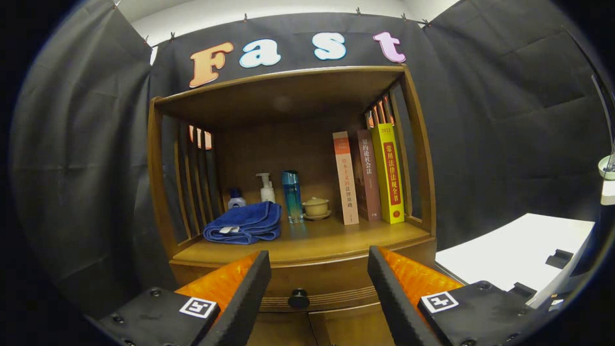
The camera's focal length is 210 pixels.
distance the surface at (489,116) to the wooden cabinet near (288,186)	123.9 cm.
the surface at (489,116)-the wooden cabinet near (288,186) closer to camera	The wooden cabinet near (288,186).
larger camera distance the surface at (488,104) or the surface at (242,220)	The surface at (488,104).
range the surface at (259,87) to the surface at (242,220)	36.7 cm.
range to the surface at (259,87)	42.1 cm.
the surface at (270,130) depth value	74.7 cm.
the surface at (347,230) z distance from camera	50.9 cm.
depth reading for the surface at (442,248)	91.5 cm.
